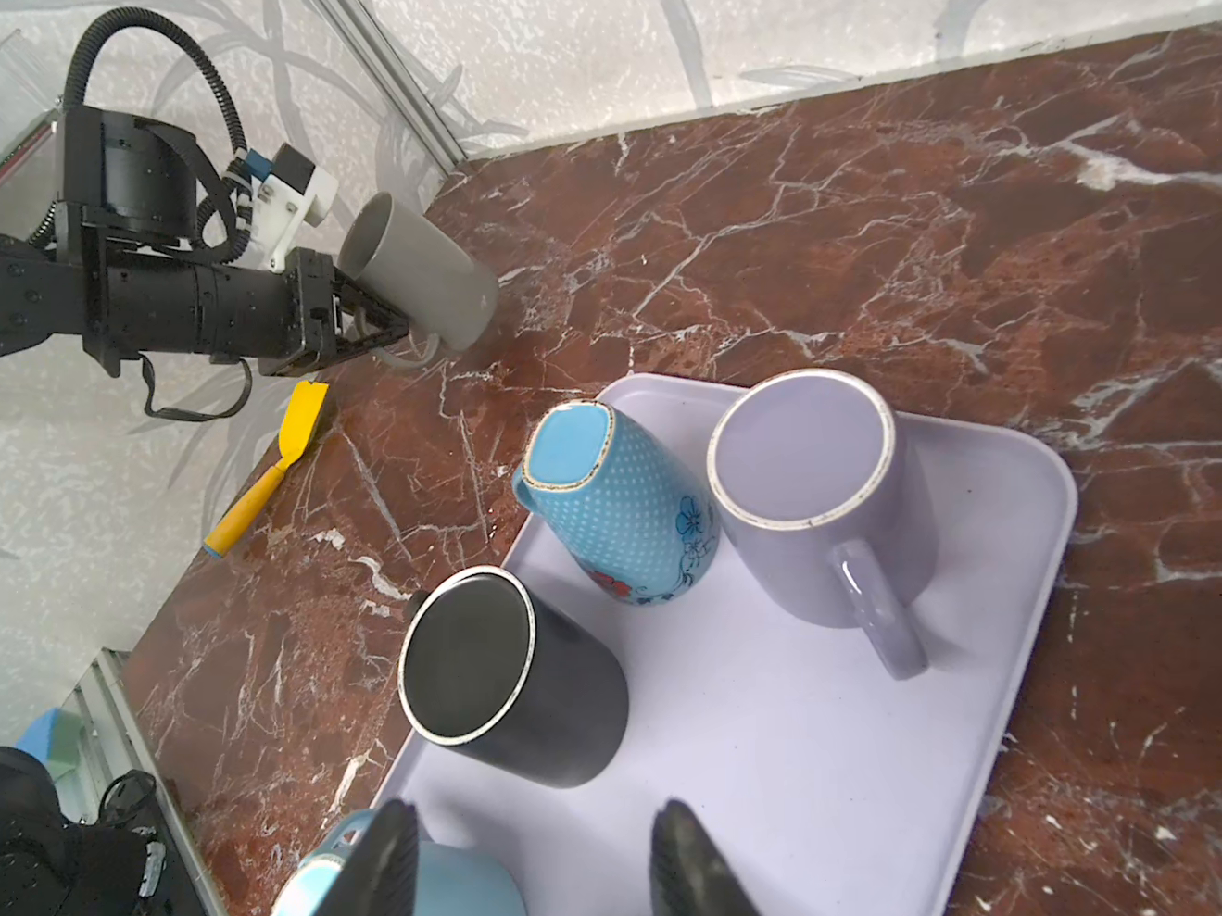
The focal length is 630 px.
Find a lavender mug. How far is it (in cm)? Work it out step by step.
Pixel: (803, 444)
Opposite edges: (795, 371), (823, 625)
Span in pixels = √((823 − 795)² + (625 − 371)²) = 256 px
True span ≈ 11.2 cm
Depth = focal length × true span / span in pixels = 630 × 11.2 / 256 = 27.6 cm
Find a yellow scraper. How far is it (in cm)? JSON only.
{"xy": [303, 432], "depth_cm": 66.9}
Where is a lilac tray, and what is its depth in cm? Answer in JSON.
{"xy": [828, 768], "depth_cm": 27.3}
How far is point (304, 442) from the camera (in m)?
0.666
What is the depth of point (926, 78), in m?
0.439
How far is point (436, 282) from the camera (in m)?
0.498
